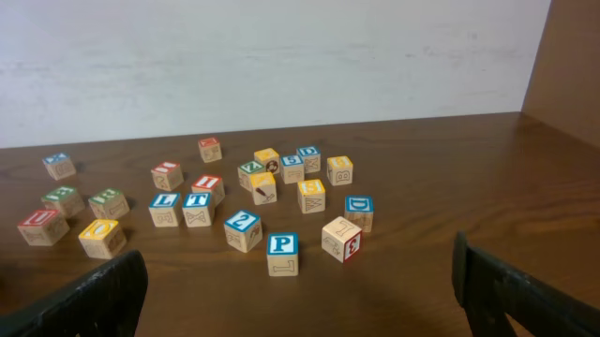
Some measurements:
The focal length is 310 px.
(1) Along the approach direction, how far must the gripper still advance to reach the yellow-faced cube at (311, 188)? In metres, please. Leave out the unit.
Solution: 0.264
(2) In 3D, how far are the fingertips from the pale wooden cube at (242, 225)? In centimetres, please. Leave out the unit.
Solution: 23.9
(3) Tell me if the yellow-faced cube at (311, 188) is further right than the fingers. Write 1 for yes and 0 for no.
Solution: 1
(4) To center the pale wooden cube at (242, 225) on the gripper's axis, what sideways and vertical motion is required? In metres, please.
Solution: left by 0.060 and down by 0.120
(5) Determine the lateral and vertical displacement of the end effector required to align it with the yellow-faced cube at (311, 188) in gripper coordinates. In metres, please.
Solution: right by 0.016 and down by 0.111
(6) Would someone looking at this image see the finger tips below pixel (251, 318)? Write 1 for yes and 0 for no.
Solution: 0
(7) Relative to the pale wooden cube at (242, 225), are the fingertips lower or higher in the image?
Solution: lower
